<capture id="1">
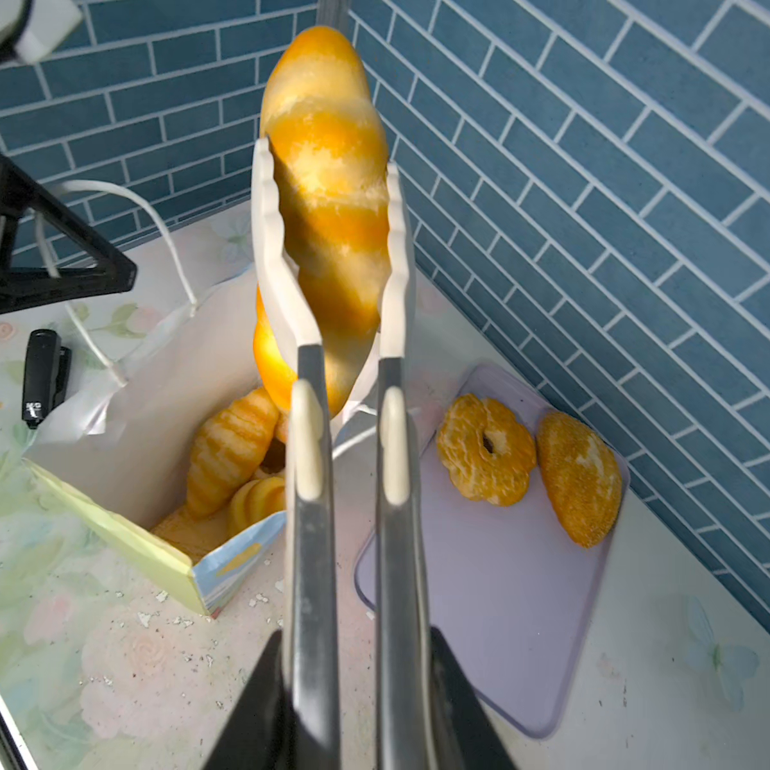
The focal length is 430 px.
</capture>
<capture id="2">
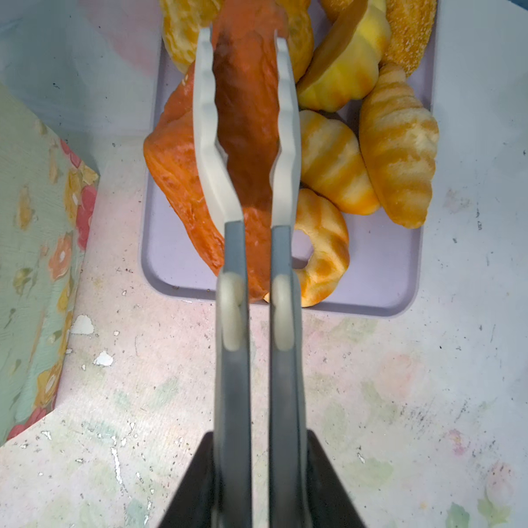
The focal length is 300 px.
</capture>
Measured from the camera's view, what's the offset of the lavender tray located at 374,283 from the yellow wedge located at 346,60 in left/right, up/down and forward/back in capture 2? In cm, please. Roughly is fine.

right by 5, then down by 17, then forward by 7

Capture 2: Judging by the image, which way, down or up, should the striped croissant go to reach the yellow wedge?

up

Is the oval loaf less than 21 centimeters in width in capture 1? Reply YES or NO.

YES

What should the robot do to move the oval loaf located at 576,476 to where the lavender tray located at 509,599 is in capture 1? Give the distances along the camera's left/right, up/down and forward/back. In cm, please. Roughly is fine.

left by 9, then down by 14, then back by 2

